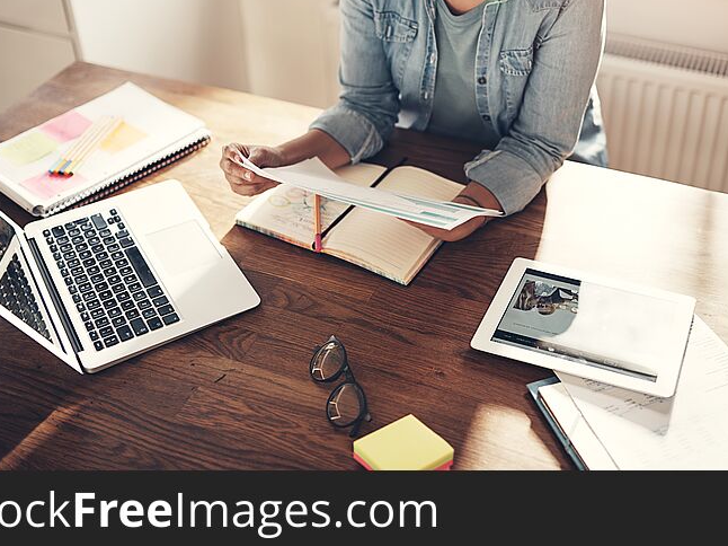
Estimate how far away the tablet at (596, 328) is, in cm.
115.3
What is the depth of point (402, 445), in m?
0.990
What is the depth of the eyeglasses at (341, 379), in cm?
107.2
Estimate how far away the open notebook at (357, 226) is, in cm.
133.3
